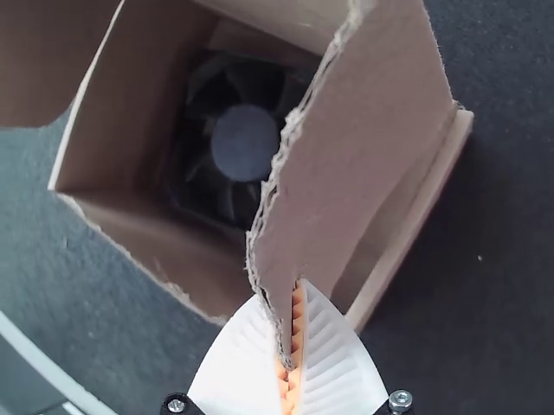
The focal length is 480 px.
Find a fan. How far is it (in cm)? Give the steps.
Position in the image: (241, 97)
Edge pixels: (199, 212), (257, 58)
Apparent size = √((257 − 199)² + (212 − 58)²) = 165 px
True size ≈ 10.1 cm
Depth = focal length × true size ÷ apparent size = 480 × 10.1 ÷ 165 = 29.4 cm
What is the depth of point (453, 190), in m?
0.24
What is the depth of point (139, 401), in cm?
34.3
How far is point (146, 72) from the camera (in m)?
0.25
